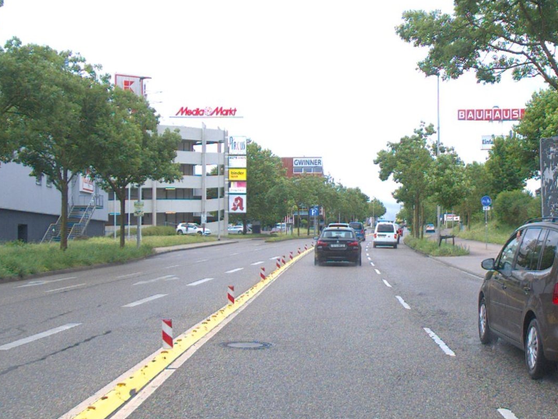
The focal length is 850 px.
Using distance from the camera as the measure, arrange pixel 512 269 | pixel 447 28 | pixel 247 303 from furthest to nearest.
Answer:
pixel 447 28 > pixel 247 303 > pixel 512 269

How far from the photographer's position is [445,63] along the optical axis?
1959 cm

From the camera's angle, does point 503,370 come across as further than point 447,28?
No

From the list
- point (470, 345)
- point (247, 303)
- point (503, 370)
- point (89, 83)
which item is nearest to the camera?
point (503, 370)

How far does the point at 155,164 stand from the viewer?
4807 centimetres

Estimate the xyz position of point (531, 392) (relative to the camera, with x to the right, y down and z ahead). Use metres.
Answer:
(2.40, 1.66, 7.92)

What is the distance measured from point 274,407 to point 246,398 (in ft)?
1.61

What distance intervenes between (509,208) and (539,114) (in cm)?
822

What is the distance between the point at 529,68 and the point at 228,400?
1564 cm

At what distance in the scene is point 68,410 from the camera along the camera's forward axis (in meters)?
7.19

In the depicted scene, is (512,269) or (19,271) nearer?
(512,269)

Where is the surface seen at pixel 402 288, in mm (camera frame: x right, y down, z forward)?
(3099, 1885, 21187)

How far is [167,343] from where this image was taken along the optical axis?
393 inches

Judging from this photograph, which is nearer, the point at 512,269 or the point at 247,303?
the point at 512,269

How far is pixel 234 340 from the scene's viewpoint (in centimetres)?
1153

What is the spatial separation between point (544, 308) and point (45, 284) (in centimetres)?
1990

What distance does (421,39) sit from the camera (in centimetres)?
2025

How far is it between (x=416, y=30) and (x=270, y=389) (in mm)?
13809

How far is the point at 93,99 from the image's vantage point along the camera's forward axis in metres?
38.1

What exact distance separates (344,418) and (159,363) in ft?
9.74

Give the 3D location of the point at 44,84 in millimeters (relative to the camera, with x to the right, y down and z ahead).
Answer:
(-8081, -4107, 30146)

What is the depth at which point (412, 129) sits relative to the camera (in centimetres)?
7515

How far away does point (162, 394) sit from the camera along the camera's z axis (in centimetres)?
781
